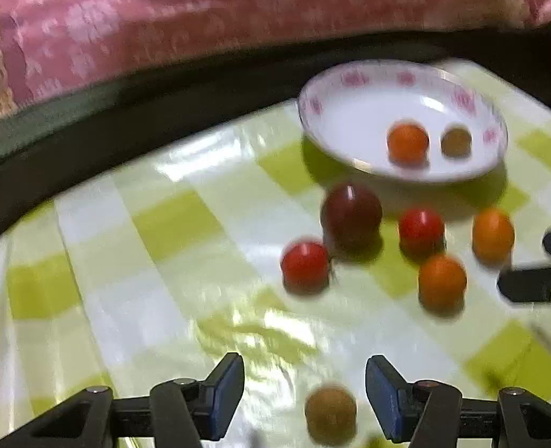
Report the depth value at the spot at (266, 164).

Roughly 32.6 cm from the viewpoint.

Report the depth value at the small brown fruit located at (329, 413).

Roughly 16.6 cm from the viewpoint.

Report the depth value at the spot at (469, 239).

Roughly 25.7 cm from the viewpoint.

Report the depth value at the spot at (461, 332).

Roughly 20.9 cm from the viewpoint.

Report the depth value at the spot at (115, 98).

Roughly 31.9 cm from the viewpoint.

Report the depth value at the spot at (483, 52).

Roughly 46.2 cm from the viewpoint.

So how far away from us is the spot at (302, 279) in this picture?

It's about 23.3 cm away.

